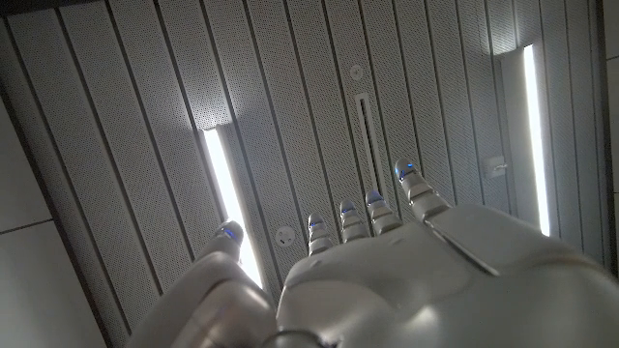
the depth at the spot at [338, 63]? 1074 mm.
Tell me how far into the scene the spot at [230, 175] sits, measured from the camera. 1065 mm.
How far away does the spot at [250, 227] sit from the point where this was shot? 1106 mm.
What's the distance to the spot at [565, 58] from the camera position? 1292 mm.
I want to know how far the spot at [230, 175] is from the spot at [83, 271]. 826 mm.
